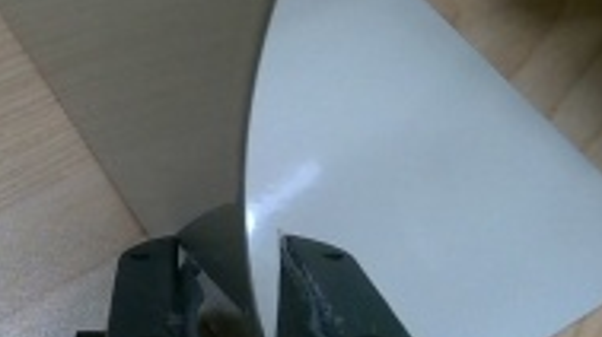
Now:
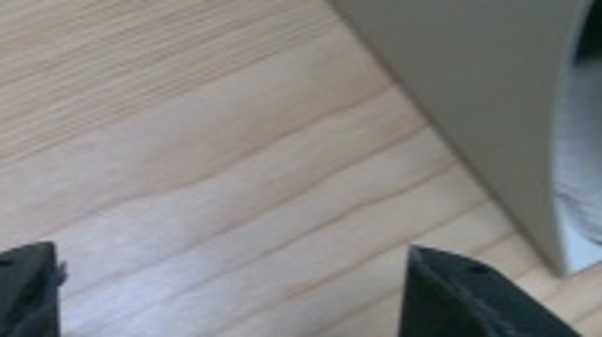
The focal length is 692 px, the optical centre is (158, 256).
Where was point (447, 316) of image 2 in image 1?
on the gripper
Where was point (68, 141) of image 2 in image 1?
out of view
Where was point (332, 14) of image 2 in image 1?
[85, 146]
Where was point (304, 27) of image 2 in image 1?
[49, 166]
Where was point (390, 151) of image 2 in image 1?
hidden
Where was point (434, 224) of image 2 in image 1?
out of view
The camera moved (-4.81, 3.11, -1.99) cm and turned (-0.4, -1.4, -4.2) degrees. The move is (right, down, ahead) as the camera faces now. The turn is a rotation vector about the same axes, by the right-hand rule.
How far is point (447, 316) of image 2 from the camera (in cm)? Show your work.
Same point in image 1: it moves with the camera, so can't triangulate
Depth ≈ 8.0 cm
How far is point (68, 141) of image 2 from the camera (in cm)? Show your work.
Same point in image 1: out of view, so can't triangulate
Depth ≈ 13.1 cm
